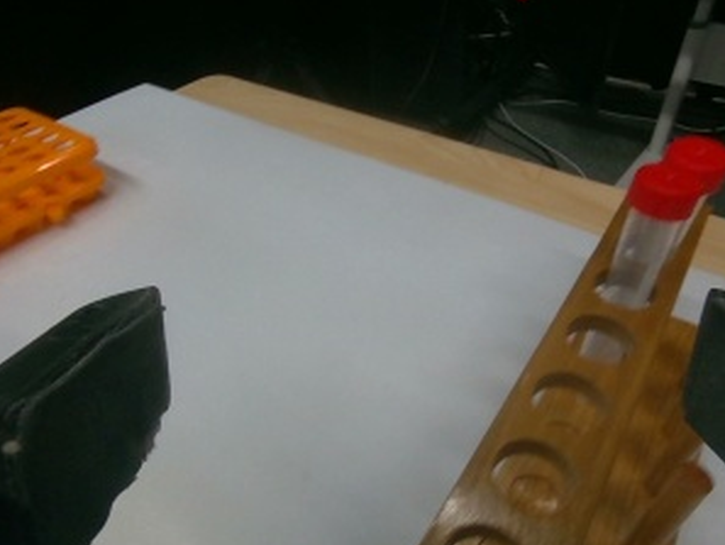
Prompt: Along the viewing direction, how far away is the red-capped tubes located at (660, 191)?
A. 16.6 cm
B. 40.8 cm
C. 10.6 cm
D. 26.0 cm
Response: A

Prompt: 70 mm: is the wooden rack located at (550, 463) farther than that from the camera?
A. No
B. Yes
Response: B

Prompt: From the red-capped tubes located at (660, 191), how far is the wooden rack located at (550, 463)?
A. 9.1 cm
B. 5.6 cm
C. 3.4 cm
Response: A

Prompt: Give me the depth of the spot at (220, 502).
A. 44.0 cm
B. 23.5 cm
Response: B

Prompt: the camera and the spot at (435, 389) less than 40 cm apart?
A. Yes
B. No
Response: A

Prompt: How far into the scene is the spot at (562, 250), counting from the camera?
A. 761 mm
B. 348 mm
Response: B

